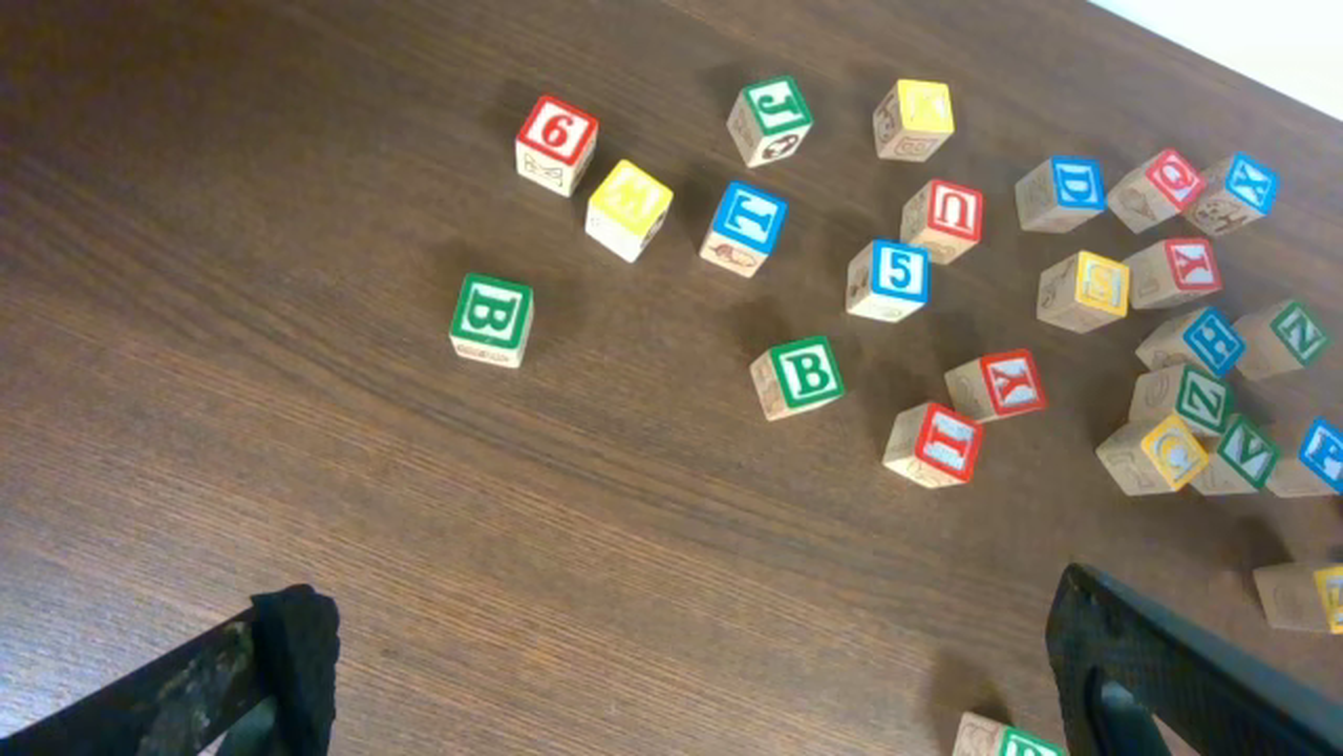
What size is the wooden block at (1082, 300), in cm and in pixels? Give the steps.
Real size ≈ 4.4 cm
Opposite edges: (1082, 253), (1082, 332)
Apparent size = 332 - 253 = 79 px
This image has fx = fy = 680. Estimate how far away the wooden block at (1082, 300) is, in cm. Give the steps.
Depth = focal length · real size / apparent size = 680 · 4.4 / 79 = 37.9 cm
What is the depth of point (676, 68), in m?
0.383
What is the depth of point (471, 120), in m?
0.353
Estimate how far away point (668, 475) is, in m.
0.325
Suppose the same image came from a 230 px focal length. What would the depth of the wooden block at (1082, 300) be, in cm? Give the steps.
Depth = focal length · real size / apparent size = 230 · 4.4 / 79 = 12.8 cm
